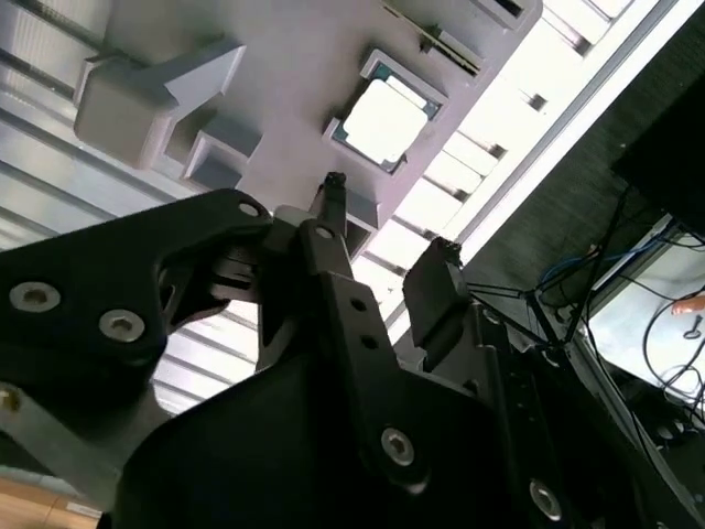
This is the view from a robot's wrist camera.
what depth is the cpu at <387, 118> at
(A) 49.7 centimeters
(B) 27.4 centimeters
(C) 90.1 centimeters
(B) 27.4 centimeters
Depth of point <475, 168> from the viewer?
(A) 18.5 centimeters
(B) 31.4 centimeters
(B) 31.4 centimeters
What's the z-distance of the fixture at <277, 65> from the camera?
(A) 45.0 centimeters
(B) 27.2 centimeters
(B) 27.2 centimeters
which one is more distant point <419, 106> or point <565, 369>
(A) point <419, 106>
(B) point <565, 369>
(A) point <419, 106>
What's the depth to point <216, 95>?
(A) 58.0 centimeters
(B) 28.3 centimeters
(B) 28.3 centimeters
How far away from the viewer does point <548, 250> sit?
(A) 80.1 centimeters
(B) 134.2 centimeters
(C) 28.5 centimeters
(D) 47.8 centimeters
(B) 134.2 centimeters
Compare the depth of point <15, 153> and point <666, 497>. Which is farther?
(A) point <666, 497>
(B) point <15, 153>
(B) point <15, 153>
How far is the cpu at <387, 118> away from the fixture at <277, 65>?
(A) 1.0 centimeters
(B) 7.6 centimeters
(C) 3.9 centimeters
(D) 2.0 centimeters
(B) 7.6 centimeters
